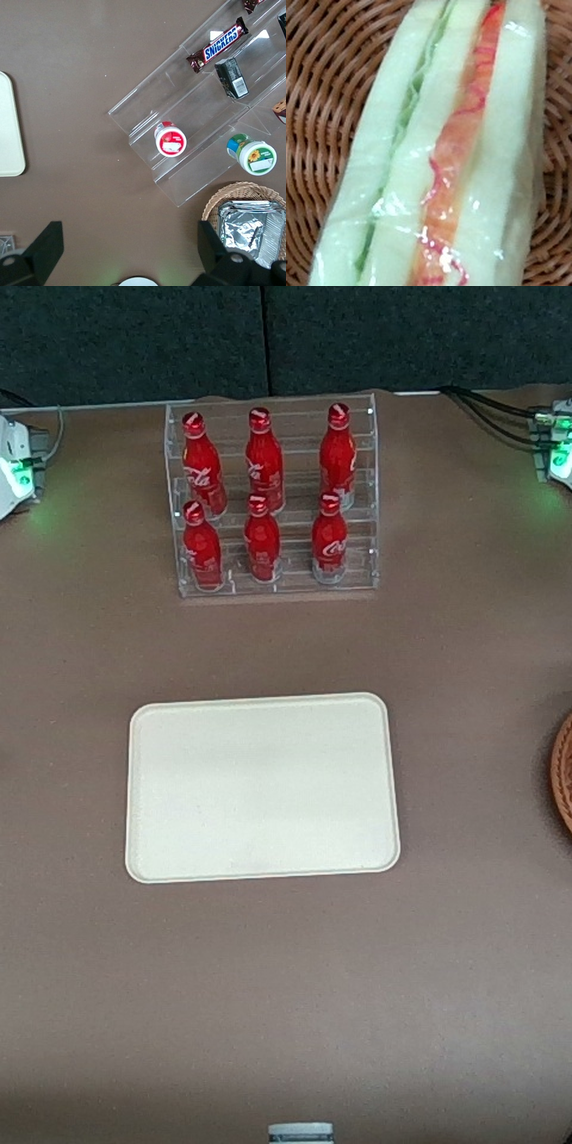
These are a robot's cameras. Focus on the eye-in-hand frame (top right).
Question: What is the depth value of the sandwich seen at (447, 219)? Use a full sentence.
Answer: Seen from the camera, the sandwich seen at (447, 219) lies at a depth of 123 mm.

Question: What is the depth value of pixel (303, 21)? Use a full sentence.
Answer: Seen from the camera, pixel (303, 21) lies at a depth of 207 mm.

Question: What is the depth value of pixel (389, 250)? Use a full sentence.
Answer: Seen from the camera, pixel (389, 250) lies at a depth of 124 mm.

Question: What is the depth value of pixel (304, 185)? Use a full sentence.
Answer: Seen from the camera, pixel (304, 185) lies at a depth of 229 mm.

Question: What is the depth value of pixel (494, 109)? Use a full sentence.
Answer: Seen from the camera, pixel (494, 109) lies at a depth of 131 mm.

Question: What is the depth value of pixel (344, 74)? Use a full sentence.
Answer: Seen from the camera, pixel (344, 74) lies at a depth of 209 mm.

